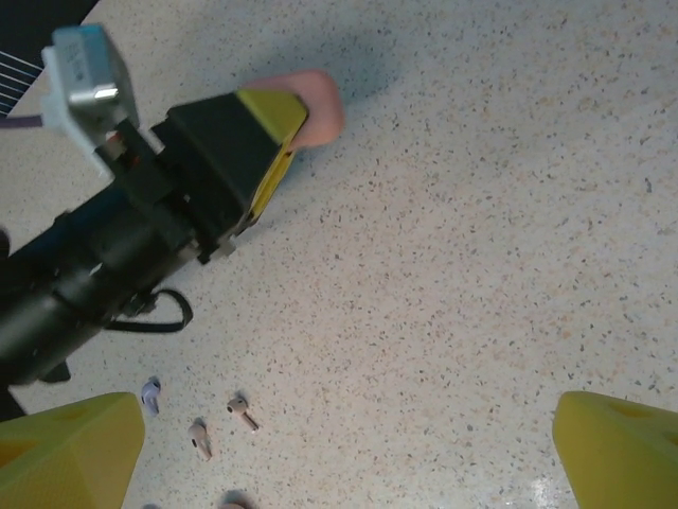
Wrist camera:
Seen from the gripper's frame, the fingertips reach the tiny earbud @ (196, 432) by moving 13.0 cm left, 22.6 cm down and 19.0 cm forward.
